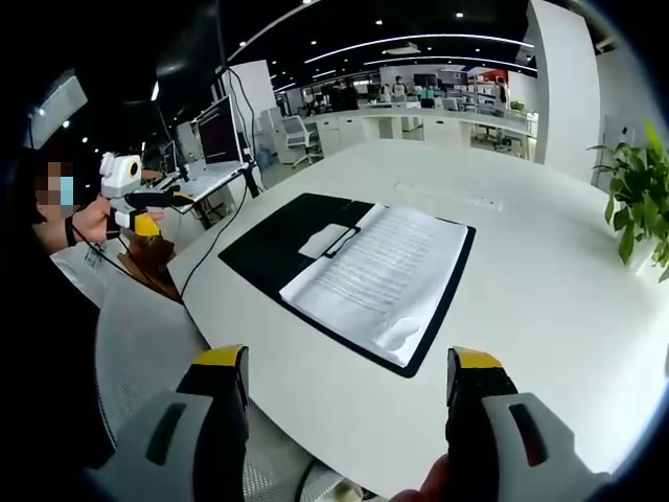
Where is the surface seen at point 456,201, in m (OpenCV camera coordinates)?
(0.272, -0.131, 0.472)

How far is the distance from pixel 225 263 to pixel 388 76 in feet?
20.153

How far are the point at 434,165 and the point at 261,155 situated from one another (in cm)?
385.3

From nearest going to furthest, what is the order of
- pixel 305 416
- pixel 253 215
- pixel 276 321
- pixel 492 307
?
pixel 305 416 < pixel 492 307 < pixel 276 321 < pixel 253 215

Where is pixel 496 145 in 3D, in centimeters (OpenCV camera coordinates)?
(291.7, -209.9, 308.8)

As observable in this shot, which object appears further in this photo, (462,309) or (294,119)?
(294,119)

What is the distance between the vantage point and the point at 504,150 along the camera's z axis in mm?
2914

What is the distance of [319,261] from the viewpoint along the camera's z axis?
375 millimetres

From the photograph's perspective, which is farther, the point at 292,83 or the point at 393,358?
the point at 292,83

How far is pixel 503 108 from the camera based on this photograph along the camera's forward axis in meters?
2.603

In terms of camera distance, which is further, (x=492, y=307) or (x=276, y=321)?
(x=276, y=321)

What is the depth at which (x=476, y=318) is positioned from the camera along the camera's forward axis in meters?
0.245

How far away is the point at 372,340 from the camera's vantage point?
0.238 metres

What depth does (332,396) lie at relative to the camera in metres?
0.209

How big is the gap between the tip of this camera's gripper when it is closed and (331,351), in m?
0.142

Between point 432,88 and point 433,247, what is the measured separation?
228.57 inches

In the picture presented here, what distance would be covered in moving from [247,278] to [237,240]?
6.66 inches

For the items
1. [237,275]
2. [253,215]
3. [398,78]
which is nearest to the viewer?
[237,275]

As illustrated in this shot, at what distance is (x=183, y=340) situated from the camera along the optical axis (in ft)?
0.945

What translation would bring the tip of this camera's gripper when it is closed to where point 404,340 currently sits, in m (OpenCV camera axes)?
(0.065, 0.035, 0.106)

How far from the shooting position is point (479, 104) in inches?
114.82

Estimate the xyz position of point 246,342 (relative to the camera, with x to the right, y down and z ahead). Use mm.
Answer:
(-141, 126, 280)

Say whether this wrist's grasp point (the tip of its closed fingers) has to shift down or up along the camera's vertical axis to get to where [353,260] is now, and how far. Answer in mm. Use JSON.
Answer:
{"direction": "up", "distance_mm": 53}

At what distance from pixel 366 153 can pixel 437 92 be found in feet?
16.370

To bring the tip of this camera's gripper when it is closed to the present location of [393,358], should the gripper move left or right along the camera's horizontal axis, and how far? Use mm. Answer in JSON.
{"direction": "right", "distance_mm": 52}

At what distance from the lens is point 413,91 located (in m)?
4.248

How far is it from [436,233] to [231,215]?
595 millimetres
